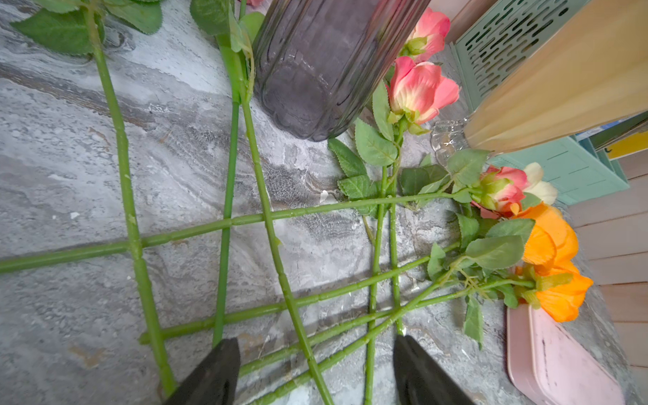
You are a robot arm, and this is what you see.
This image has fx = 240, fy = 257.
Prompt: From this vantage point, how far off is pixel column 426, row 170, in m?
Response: roughly 0.264 metres

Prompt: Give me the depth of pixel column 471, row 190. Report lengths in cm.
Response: roughly 28.7 centimetres

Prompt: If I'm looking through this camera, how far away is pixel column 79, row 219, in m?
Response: roughly 0.120 metres

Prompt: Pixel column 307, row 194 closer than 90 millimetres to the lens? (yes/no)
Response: no

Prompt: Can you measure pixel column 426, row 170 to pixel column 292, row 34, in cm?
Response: roughly 18.5 centimetres

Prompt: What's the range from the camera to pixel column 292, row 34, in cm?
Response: roughly 15.3 centimetres

